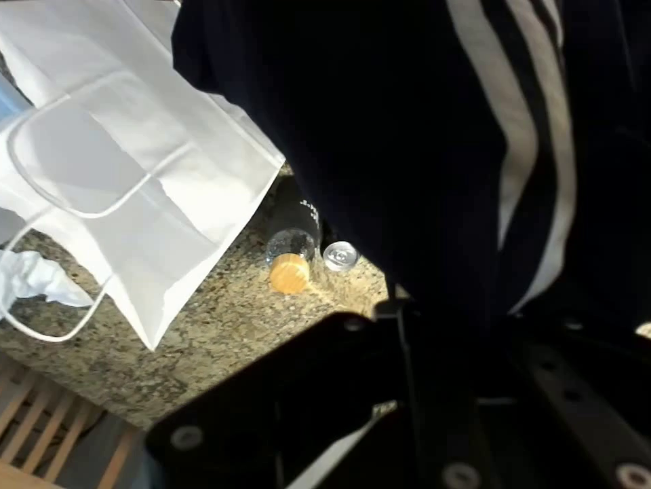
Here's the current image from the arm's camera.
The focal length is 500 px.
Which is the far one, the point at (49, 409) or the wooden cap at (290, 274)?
The point at (49, 409).
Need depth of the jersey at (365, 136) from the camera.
0.125 metres.
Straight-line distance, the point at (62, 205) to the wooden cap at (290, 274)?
0.382 metres.
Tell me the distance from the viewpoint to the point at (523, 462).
0.081 metres.
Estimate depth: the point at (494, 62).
0.121 metres.
